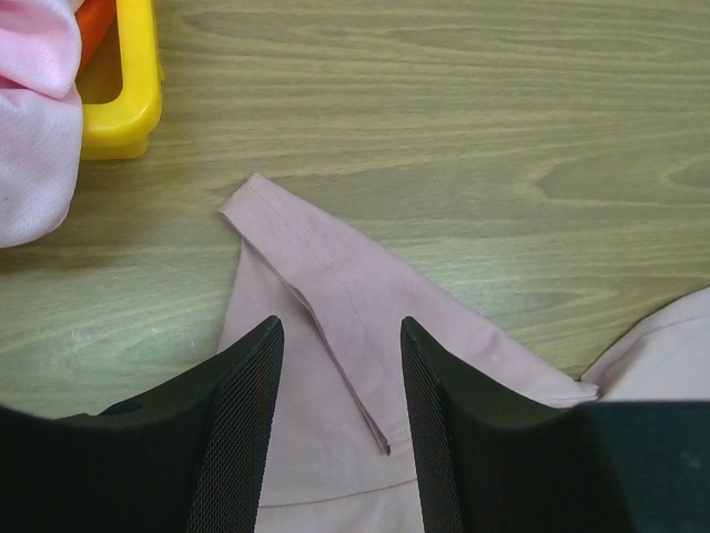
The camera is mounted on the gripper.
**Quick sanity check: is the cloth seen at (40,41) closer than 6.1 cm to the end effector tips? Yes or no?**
no

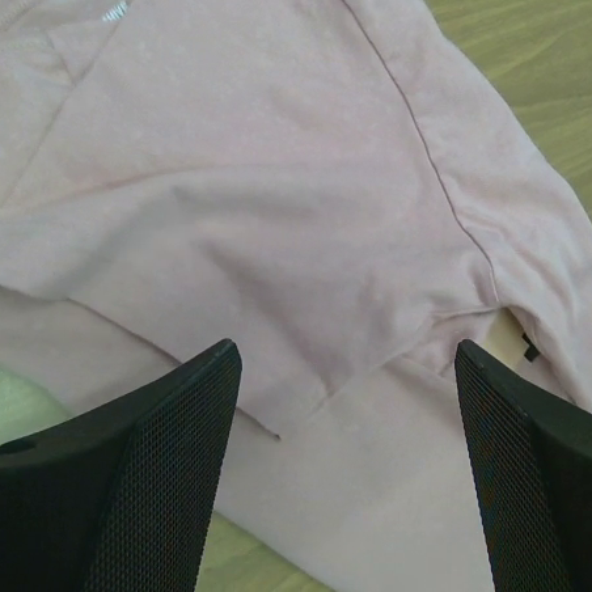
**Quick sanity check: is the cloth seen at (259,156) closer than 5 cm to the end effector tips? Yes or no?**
no

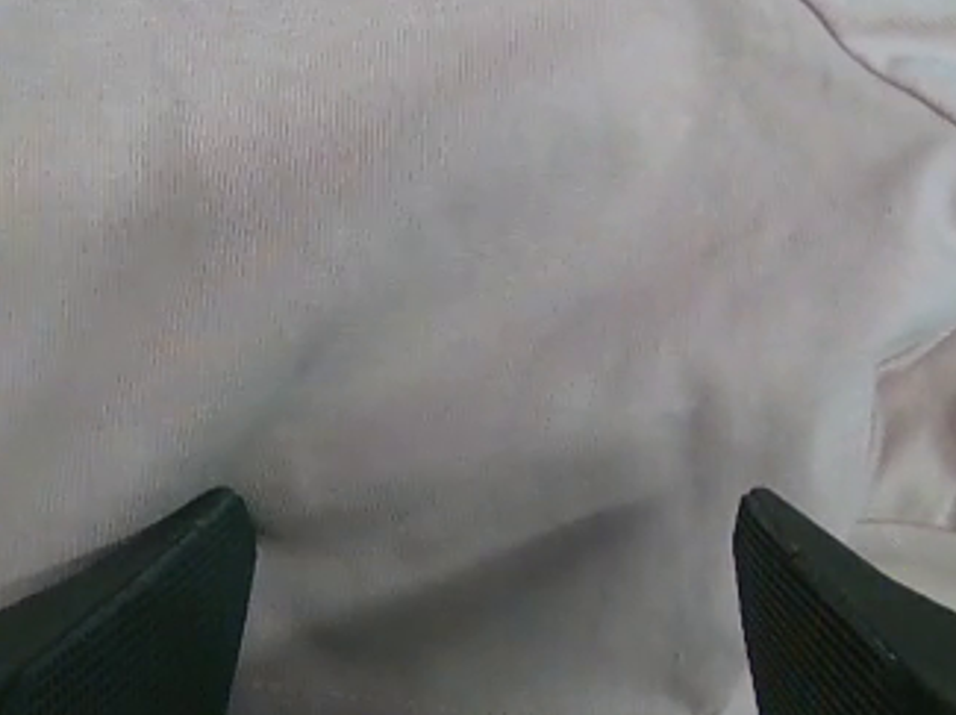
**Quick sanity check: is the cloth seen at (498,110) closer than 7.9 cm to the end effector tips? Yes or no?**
yes

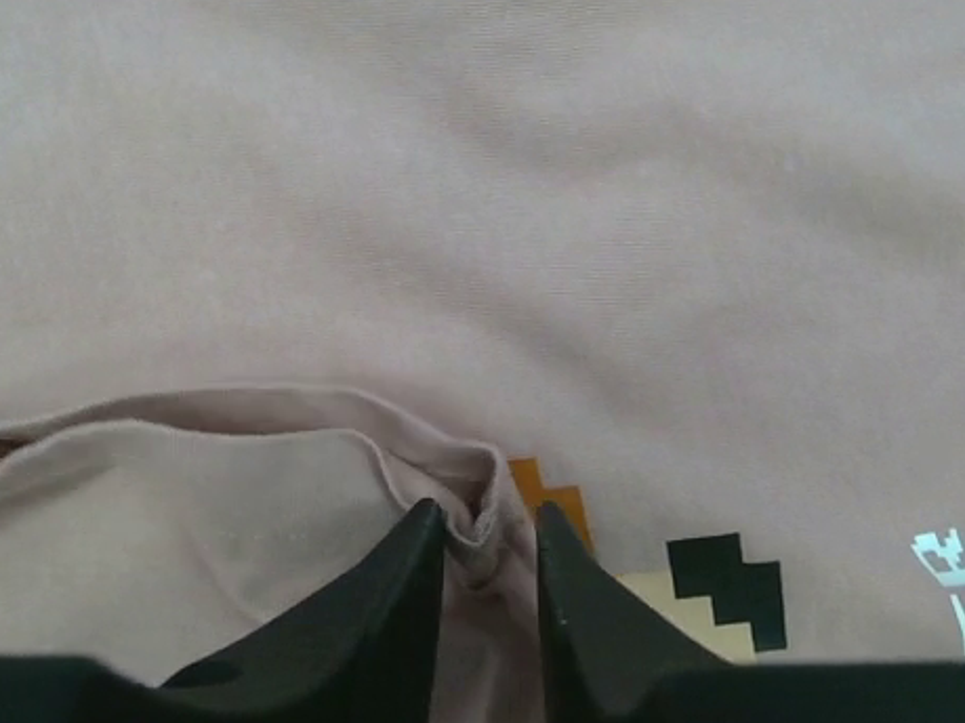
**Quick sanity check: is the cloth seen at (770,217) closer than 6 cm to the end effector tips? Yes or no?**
no

